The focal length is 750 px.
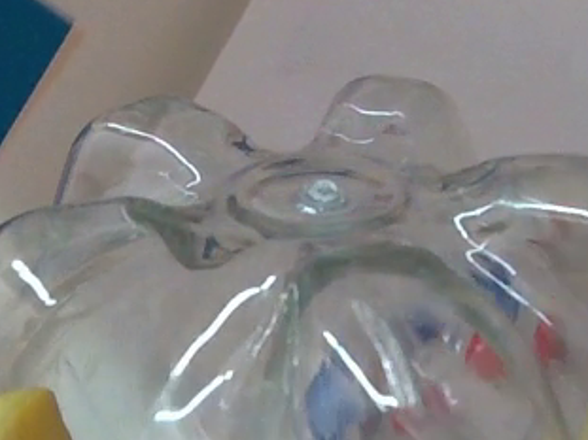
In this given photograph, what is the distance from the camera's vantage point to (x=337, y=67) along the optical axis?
661 mm

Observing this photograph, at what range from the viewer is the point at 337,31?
0.683 m

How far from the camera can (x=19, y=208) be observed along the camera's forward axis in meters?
0.747

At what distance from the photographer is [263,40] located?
74.7cm

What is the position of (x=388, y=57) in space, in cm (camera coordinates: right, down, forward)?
(8.1, -13.9, 62.7)

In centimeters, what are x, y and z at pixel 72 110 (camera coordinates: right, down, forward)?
(-22.5, -11.2, 75.6)

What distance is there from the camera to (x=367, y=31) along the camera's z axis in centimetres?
65.7

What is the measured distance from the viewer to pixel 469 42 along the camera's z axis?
579 millimetres

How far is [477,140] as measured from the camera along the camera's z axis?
0.535 meters

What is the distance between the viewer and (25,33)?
70.2 centimetres

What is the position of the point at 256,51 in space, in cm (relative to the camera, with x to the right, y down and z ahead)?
(-3.8, -17.1, 74.6)

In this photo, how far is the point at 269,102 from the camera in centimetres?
69.9
